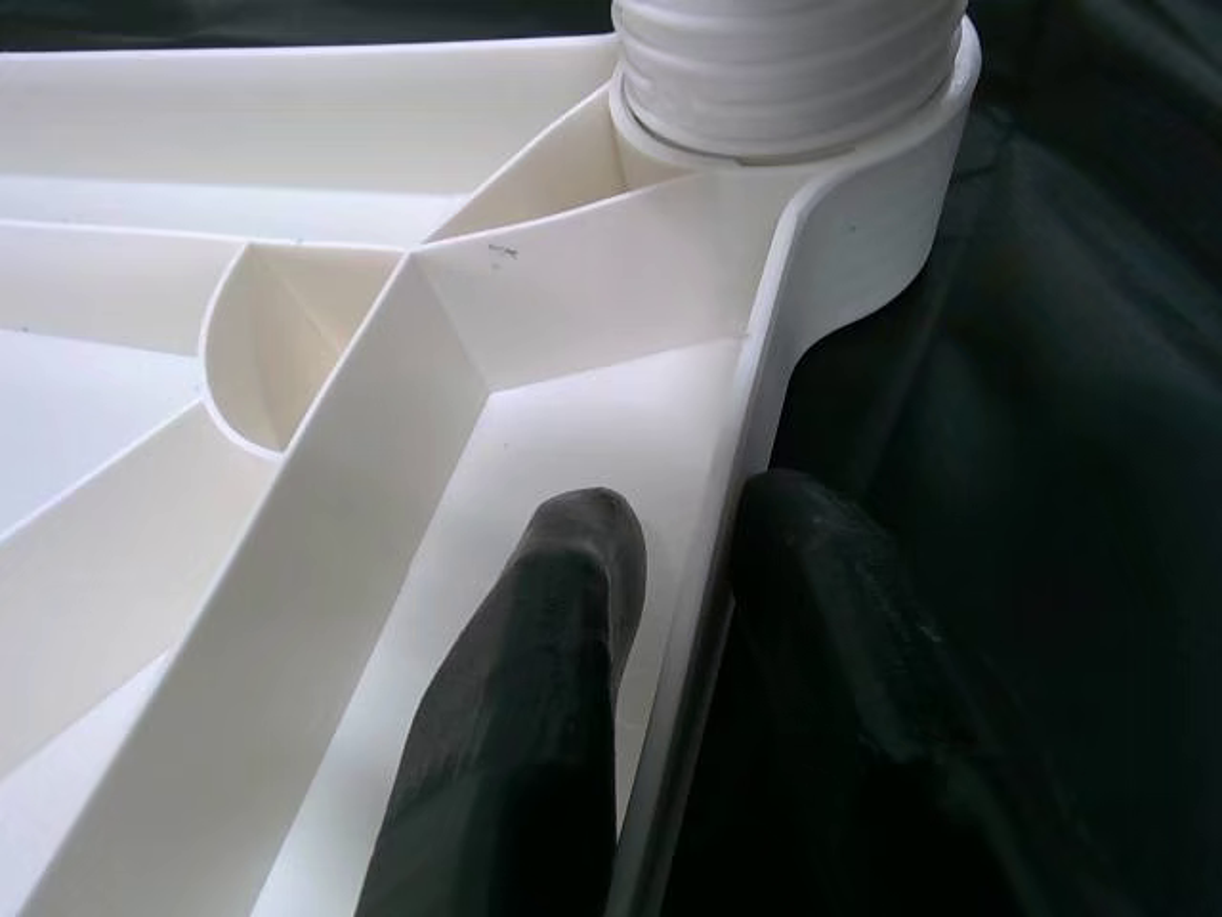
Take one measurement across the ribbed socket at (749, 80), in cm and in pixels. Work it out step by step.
Actual size ≈ 4.5 cm
Endpoints: (623, 80), (942, 80)
Apparent size = 942 - 623 = 319 px
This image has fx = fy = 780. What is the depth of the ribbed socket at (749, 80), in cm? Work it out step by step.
Distance from the camera = focal length × actual size / apparent size = 780 × 4.5 / 319 = 11.0 cm
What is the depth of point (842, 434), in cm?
12.6
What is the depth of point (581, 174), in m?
0.144
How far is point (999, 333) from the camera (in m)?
0.131
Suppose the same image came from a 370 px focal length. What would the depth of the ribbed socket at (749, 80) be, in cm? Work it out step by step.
Distance from the camera = focal length × actual size / apparent size = 370 × 4.5 / 319 = 5.2 cm
